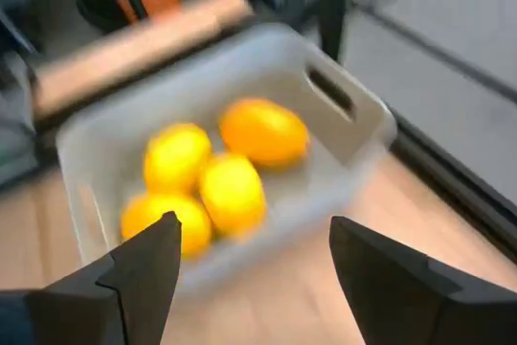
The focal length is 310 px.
Q1. If I draw an arrow from the yellow lemon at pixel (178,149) to the gripper, does it point right or left?
A1. Right.

Q2. Would lifting the yellow lemon straight up in the picture leave it on the left side of the image?
A2. Yes.

